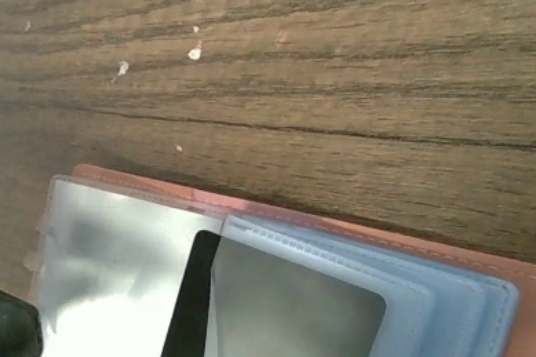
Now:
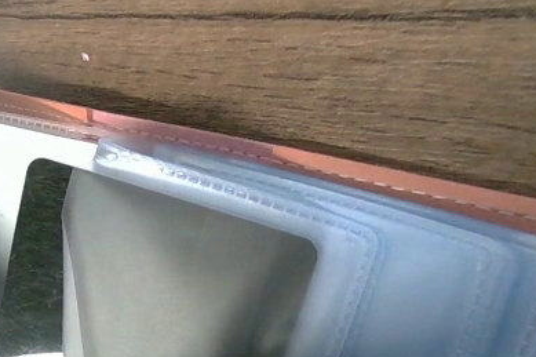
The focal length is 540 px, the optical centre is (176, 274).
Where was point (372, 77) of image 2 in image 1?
[391, 175]
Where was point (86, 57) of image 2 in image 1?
[179, 148]
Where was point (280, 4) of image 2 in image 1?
[328, 124]
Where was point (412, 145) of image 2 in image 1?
[418, 220]
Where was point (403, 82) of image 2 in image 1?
[411, 179]
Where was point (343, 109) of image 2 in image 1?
[372, 195]
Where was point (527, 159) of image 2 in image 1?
[490, 231]
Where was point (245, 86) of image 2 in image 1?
[303, 176]
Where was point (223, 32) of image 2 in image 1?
[287, 139]
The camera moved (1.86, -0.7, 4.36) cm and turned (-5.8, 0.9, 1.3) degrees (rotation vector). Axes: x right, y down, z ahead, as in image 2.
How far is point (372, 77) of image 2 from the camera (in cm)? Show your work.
Same point in image 1: (391, 175)
Lens distortion: small
Without the rotation = (391, 175) rotated by (5.8, -0.9, -1.3) degrees = (383, 113)
Parallax in y = 113 - 77 = 36 px
Pixels from centre = 113 - 274 = -161 px
Depth = (focal length * move down - pixels from centre * move ahead) / parallax = (540 * (-0.7) - (-161) * 4.36) / 36 = (-378 - (-701.96)) / 36 = 323.96 / 36 = 9.0 cm
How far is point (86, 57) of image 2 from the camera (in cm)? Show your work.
Same point in image 1: (179, 148)
Lens distortion: small
Without the rotation = (179, 148) rotated by (5.8, -0.9, -1.3) degrees = (167, 89)
Parallax in x = 167 - 86 = 81 px
Pixels from centre = 167 - 176 = -9 px
Depth = (focal length * move right - pixels from centre * move ahead) / parallax = (540 * 1.86 - (-9) * 4.36) / 81 = (1004.4 - (-39.24)) / 81 = 1043.64 / 81 = 12.9 cm
